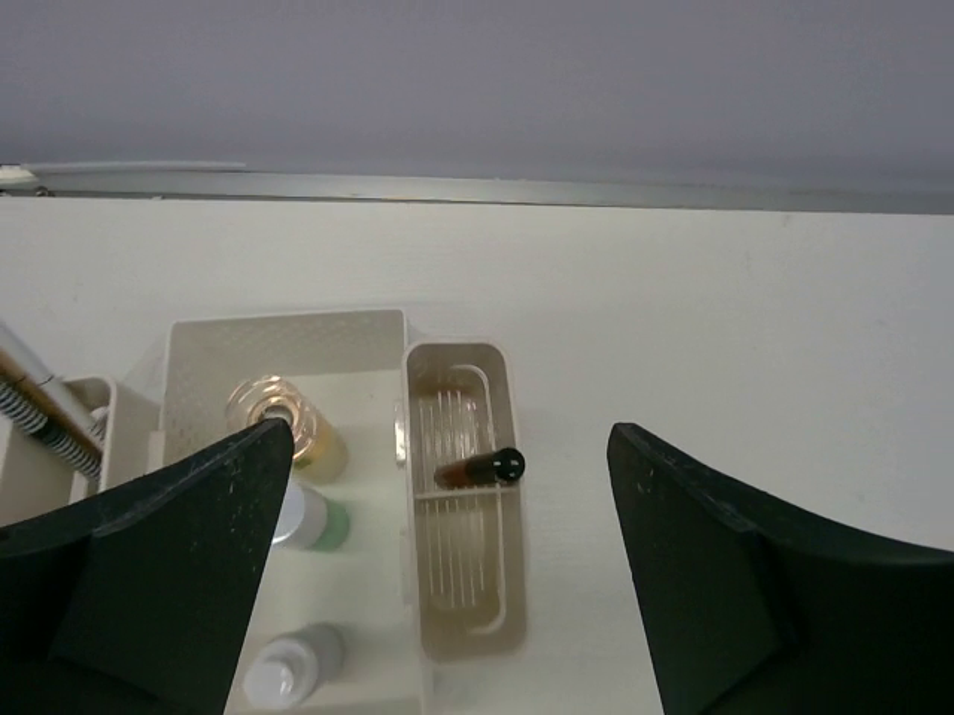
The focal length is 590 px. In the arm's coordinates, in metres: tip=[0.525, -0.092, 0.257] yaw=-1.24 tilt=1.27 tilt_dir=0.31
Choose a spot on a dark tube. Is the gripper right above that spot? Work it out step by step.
Dark tube: pixel (480, 468)
Going straight down, the gripper lands at: (442, 497)
Offset right in the image ~ 0.015 m
Offset up in the image ~ 0.010 m
Image right, in the arm's axes = (cos(yaw), sin(yaw)) = (cos(-1.24), sin(-1.24)) = (0.325, -0.946)
Image up, in the arm's axes = (-sin(yaw), cos(yaw)) = (0.946, 0.325)
Move = offset right * image right + offset up * image up = 0.015 * (0.325, -0.946) + 0.010 * (0.946, 0.325) = (0.014, -0.011) m
Goal = tip + move = (0.525, -0.092) + (0.014, -0.011) = (0.539, -0.103) m
Distance to move = sqrt(0.014**2 + (-0.011)**2) = 0.018 m
Lined up (within 0.02 m)? 0.018 < 0.02, so yes
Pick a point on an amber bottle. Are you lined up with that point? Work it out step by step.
Amber bottle: pixel (315, 435)
Going straight down, the gripper lands at: (442, 497)
Offset right in the image ~ -0.063 m
Offset up in the image ~ 0.036 m
Image right, in the arm's axes = (cos(yaw), sin(yaw)) = (cos(-1.24), sin(-1.24)) = (0.325, -0.946)
Image up, in the arm's axes = (-sin(yaw), cos(yaw)) = (0.946, 0.325)
Move = offset right * image right + offset up * image up = -0.063 * (0.325, -0.946) + 0.036 * (0.946, 0.325) = (0.014, 0.071) m
Goal = tip + move = (0.525, -0.092) + (0.014, 0.071) = (0.539, -0.021) m
Distance to move = sqrt(0.014**2 + 0.071**2) = 0.072 m
Lined up (within 0.02 m)? 0.072 >= 0.02, so no
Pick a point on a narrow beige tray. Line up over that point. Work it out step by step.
Narrow beige tray: pixel (465, 596)
Going straight down, the gripper lands at: (442, 497)
Offset right in the image ~ 0.011 m
Offset up in the image ~ -0.038 m
Image right, in the arm's axes = (cos(yaw), sin(yaw)) = (cos(-1.24), sin(-1.24)) = (0.325, -0.946)
Image up, in the arm's axes = (-sin(yaw), cos(yaw)) = (0.946, 0.325)
Move = offset right * image right + offset up * image up = 0.011 * (0.325, -0.946) + (-0.038) * (0.946, 0.325) = (-0.032, -0.023) m
Goal = tip + move = (0.525, -0.092) + (-0.032, -0.023) = (0.493, -0.115) m
Distance to move = sqrt((-0.032)**2 + (-0.023)**2) = 0.039 m
Lined up already (within 0.02 m)? 0.039 >= 0.02, so no
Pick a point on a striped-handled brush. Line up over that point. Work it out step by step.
Striped-handled brush: pixel (60, 440)
Going straight down, the gripper lands at: (442, 497)
Offset right in the image ~ -0.164 m
Offset up in the image ~ 0.024 m
Image right, in the arm's axes = (cos(yaw), sin(yaw)) = (cos(-1.24), sin(-1.24)) = (0.325, -0.946)
Image up, in the arm's axes = (-sin(yaw), cos(yaw)) = (0.946, 0.325)
Move = offset right * image right + offset up * image up = -0.164 * (0.325, -0.946) + 0.024 * (0.946, 0.325) = (-0.031, 0.163) m
Goal = tip + move = (0.525, -0.092) + (-0.031, 0.163) = (0.494, 0.071) m
Distance to move = sqrt((-0.031)**2 + 0.163**2) = 0.166 m
Lined up already (within 0.02 m)? 0.166 >= 0.02, so no
